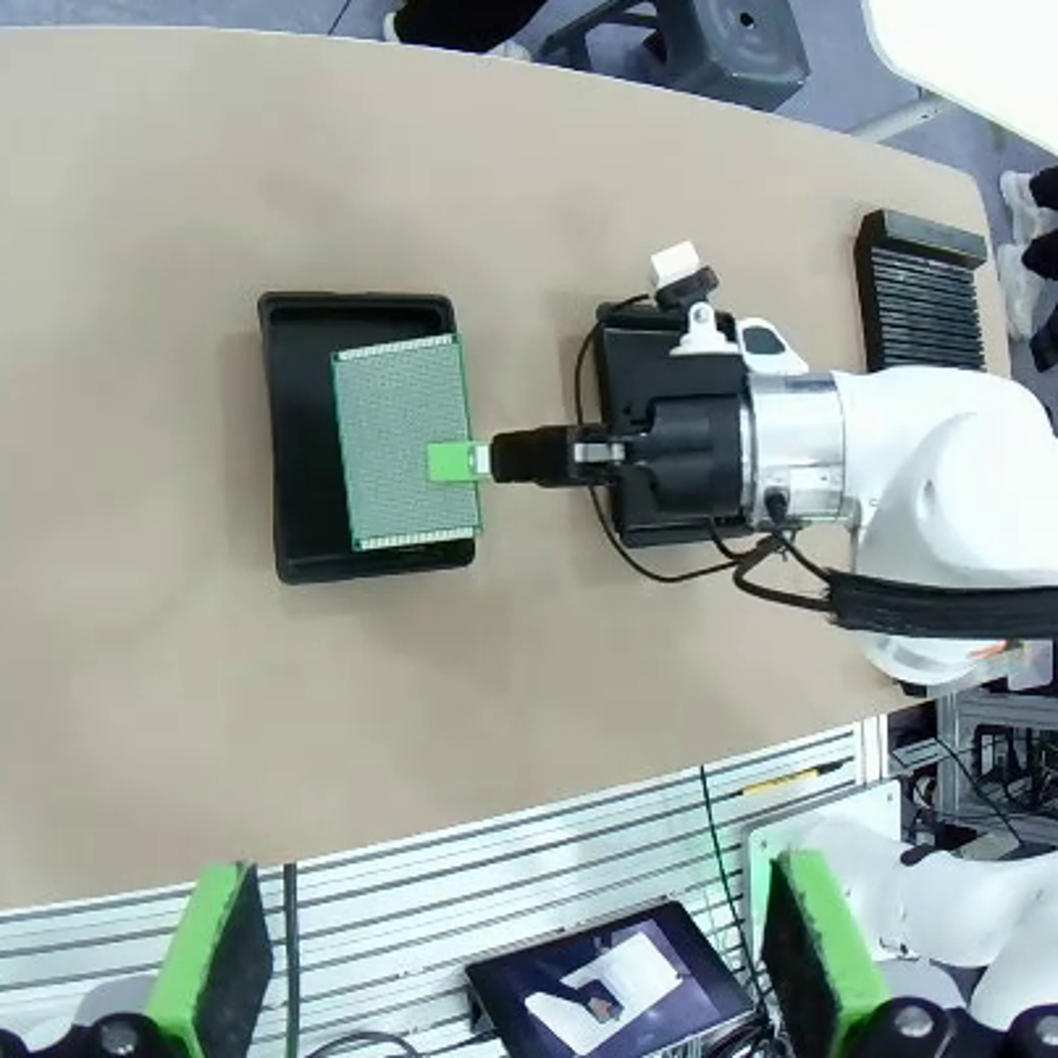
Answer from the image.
What's the biggest dimension of the BCB @ (x=395, y=444)? Reply in plain English. It measures roughly 12.1 cm.
gripper aperture needed for the BCB @ (x=395, y=444)? Reply in plain English. roughly 7.7 cm
When you look at this photo, can you tell me which of the two, the slotted rack @ (x=914, y=284) or the worktop @ (x=14, y=473), is positioned farther away from the camera that took it? Reply in plain English. The farther one is the slotted rack.
What's the spatial distance between the worktop @ (x=14, y=473) and the slotted rack @ (x=914, y=284)? Reply in plain English. I'd say 84.0 cm.
